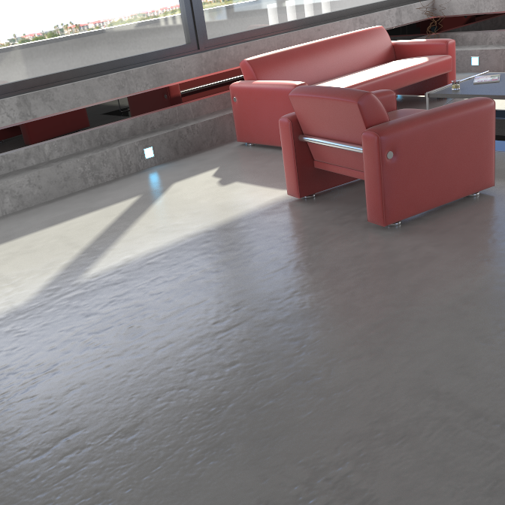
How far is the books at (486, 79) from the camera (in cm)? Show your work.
Opposite edges: (473, 79), (500, 77)
Actual size ≈ 25.3 cm
Size in pixels = √((500 − 473)² + (79 − 77)²) = 27 px
Focal length ≈ 670 px
Distance from the camera = focal length × actual size / size in pixels = 670 × 25.3 / 27 = 627.8 cm
